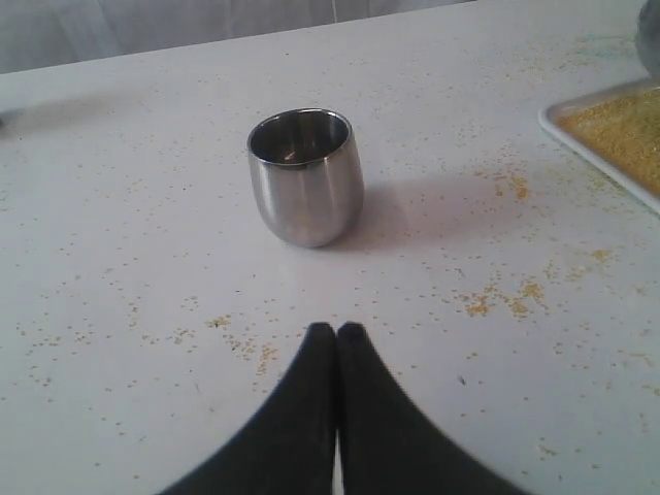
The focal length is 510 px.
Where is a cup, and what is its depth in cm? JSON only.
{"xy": [306, 190], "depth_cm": 31.2}
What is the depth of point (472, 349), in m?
0.278
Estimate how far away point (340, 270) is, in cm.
33.3
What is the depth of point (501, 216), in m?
0.356
